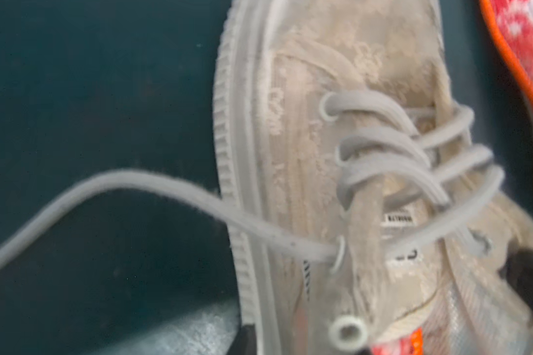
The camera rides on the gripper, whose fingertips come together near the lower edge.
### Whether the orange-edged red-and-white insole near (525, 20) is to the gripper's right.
yes

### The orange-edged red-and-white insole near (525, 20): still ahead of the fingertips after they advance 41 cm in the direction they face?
no

